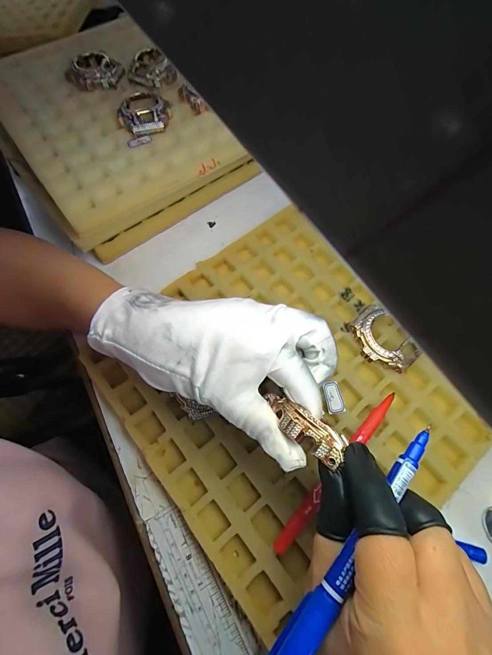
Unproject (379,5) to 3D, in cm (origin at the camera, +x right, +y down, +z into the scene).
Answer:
(11.7, -28.2, 27.1)

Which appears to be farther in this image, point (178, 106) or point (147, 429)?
point (178, 106)

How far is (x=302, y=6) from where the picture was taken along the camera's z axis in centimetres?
21.2

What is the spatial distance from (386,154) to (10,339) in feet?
2.676

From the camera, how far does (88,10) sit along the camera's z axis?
42.3 centimetres

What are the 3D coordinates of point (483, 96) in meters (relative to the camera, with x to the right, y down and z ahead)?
(0.313, -0.305, 0.409)

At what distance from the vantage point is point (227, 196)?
0.344 meters

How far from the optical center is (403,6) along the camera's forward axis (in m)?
0.290

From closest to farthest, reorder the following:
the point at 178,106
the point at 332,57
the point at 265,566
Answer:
1. the point at 265,566
2. the point at 332,57
3. the point at 178,106

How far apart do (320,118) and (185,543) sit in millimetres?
422

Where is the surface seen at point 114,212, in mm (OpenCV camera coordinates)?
(-115, -101, 273)

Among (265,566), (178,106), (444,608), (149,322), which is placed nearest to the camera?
(444,608)

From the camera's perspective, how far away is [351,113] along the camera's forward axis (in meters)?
0.367

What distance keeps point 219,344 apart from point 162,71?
32.7 cm

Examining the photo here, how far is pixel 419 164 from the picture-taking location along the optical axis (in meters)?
0.464

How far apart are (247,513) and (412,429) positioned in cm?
13.4

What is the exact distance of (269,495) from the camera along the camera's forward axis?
213mm

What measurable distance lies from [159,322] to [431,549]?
0.522 feet

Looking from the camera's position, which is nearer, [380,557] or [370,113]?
[380,557]

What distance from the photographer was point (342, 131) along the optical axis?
0.382m

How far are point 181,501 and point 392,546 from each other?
140mm

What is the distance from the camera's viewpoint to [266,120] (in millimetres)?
298

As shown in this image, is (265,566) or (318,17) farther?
(318,17)
